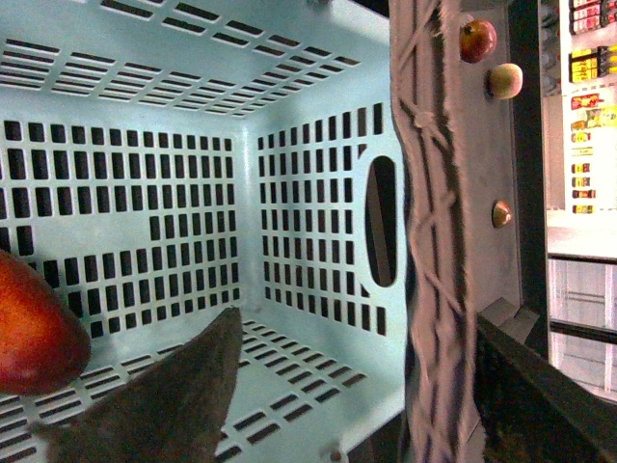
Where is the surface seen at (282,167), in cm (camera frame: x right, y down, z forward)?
(-2.4, -6.6, 37.2)

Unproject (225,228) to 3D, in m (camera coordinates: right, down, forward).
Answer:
(-0.083, -0.008, 0.386)

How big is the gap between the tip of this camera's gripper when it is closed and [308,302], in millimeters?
272

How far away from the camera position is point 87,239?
0.296 m

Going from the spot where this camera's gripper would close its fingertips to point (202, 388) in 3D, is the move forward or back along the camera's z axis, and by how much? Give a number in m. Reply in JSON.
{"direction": "back", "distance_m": 0.029}

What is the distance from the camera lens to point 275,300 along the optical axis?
399 mm

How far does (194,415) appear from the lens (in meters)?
0.070

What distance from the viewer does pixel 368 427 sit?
257mm

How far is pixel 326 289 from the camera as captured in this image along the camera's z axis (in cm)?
35.5

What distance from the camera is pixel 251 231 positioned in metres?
0.407

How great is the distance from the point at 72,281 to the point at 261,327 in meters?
0.175

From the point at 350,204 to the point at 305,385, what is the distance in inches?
5.90

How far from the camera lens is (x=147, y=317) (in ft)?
1.094

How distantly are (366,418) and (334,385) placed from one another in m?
0.042

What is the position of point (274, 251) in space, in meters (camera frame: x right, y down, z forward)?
(-0.034, 0.016, 0.393)

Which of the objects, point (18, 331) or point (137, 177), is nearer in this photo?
point (18, 331)

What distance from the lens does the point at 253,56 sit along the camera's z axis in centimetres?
24.7

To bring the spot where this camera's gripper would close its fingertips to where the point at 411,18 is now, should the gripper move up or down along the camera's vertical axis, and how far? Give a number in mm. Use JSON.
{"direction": "up", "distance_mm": 69}

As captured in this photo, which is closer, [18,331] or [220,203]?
[18,331]

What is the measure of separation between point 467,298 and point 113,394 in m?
0.073

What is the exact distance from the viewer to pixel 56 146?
27.5 cm

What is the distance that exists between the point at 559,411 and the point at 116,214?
1.046ft

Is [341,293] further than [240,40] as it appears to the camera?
Yes

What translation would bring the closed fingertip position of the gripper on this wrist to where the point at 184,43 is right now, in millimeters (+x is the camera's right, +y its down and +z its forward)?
(-80, -133, 120)

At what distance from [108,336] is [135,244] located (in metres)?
0.077
